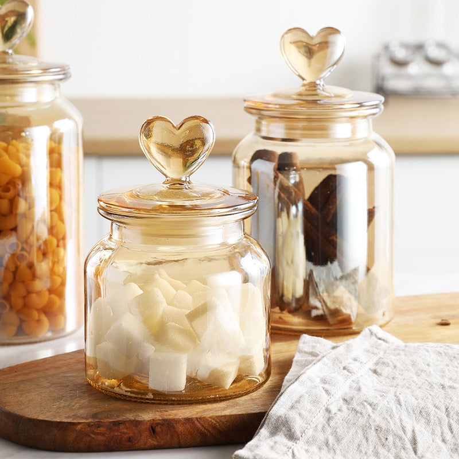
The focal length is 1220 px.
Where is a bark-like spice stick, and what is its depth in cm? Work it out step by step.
Location: (290, 235)
Opposite edges: (288, 152), (291, 311)
Size in pixels = √((291 - 288)² + (311 - 152)²) = 159 px
Real size ≈ 9.8 cm
Depth = focal length × real size / size in pixels = 1220 × 9.8 / 159 = 75.2 cm
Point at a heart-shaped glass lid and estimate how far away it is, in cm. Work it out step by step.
Location: (177, 174)
Opposite edges: (100, 195), (252, 194)
Size in pixels = √((252 - 100)² + (195 - 194)²) = 152 px
Real size ≈ 8.1 cm
Depth = focal length × real size / size in pixels = 1220 × 8.1 / 152 = 65.0 cm
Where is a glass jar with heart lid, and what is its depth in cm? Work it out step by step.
Location: (319, 195)
Opposite edges: (301, 30), (335, 333)
Size in pixels = √((335 - 301)² + (333 - 30)²) = 305 px
Real size ≈ 18.9 cm
Depth = focal length × real size / size in pixels = 1220 × 18.9 / 305 = 75.6 cm
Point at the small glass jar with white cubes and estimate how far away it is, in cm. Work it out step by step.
Location: (177, 281)
Opposite edges: (177, 125), (177, 401)
Size in pixels = 401 - 125 = 276 px
Real size ≈ 14.5 cm
Depth = focal length × real size / size in pixels = 1220 × 14.5 / 276 = 64.1 cm
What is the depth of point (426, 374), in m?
0.649
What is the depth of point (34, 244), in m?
0.743
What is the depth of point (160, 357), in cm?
62.5
